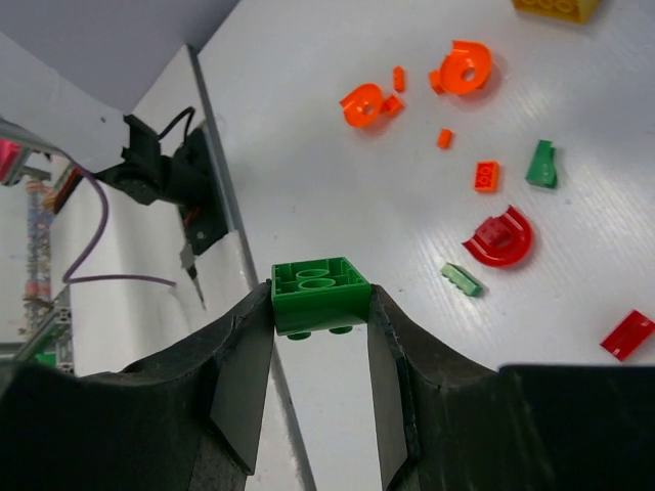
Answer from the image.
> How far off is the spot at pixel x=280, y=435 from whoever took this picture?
42.1 cm
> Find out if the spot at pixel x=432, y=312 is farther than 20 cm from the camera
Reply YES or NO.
YES
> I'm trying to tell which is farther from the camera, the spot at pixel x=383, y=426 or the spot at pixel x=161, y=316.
the spot at pixel x=161, y=316
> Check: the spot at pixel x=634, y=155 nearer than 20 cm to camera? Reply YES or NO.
NO
